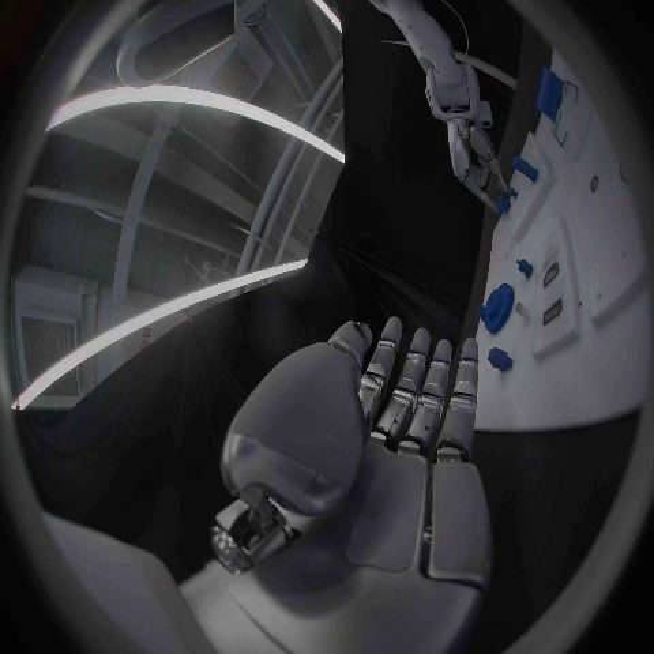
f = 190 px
| the spot at pixel 259,303 camera distance | 1.03m |
| camera range to the spot at pixel 217,147 | 1.50m |
| farther from lens, the spot at pixel 191,170 or the spot at pixel 233,260 | the spot at pixel 233,260 |
| camera range to the spot at pixel 495,375 | 0.15m |
| the spot at pixel 241,150 depth | 1.76m |
